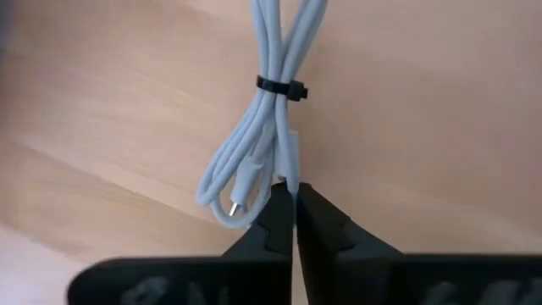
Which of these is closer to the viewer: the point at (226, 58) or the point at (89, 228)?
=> The point at (226, 58).
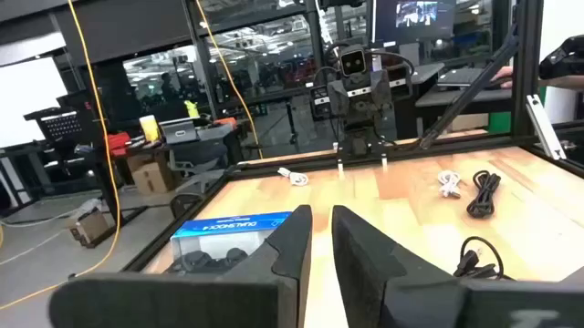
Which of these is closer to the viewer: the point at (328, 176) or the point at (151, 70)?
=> The point at (328, 176).
